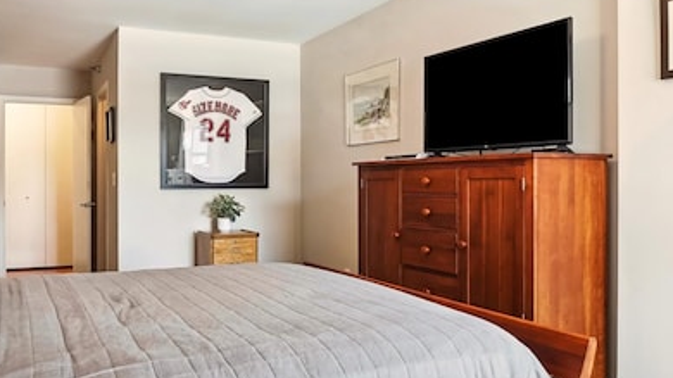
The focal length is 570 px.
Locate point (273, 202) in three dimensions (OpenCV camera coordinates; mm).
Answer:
(-605, 131, 5362)

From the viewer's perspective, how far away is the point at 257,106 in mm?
5273

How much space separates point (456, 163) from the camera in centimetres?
273

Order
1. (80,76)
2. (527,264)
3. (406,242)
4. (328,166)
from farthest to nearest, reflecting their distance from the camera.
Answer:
(80,76), (328,166), (406,242), (527,264)

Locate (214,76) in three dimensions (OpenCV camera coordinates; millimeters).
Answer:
(-1099, -1005, 5069)

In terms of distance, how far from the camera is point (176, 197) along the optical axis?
4.93 metres

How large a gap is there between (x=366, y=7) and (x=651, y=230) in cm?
266

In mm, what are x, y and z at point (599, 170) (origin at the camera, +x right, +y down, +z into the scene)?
(1146, -82, 2609)

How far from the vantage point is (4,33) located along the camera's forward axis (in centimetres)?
474

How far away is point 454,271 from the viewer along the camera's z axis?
2738mm

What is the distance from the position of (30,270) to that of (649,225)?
7.05 metres

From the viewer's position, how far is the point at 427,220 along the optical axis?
290 centimetres

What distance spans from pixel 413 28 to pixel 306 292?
2.72 meters

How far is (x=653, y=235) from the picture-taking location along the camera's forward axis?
246 cm

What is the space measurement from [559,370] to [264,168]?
4.06 metres

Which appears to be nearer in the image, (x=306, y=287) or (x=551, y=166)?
(x=306, y=287)

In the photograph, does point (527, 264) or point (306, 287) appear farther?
point (527, 264)

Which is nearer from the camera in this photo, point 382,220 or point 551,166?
point 551,166

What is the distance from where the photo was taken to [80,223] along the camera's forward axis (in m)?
6.26

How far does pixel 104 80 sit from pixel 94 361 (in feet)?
16.2

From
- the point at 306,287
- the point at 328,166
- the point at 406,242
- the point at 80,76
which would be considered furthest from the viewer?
the point at 80,76

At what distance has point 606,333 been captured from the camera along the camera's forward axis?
267cm

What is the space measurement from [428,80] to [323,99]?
1876 mm
